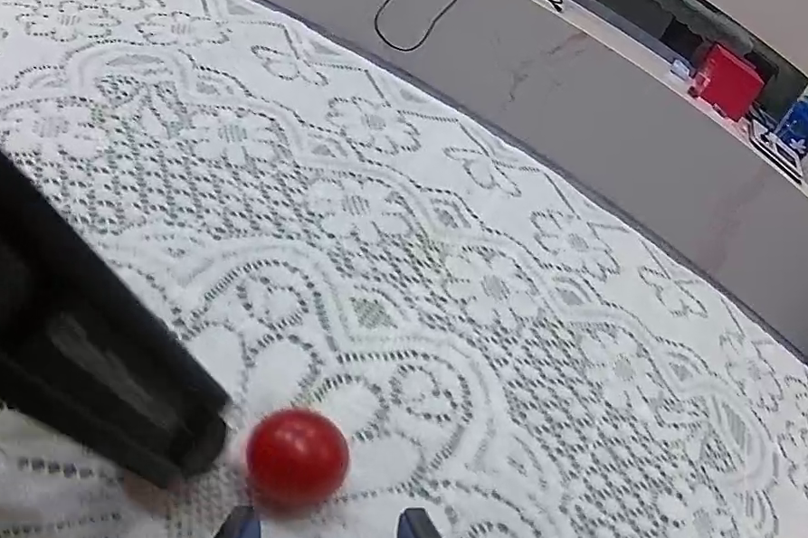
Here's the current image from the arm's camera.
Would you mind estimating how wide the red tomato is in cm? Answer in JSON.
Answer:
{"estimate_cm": 3.0}
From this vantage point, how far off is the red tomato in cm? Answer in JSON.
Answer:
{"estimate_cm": 19.0}
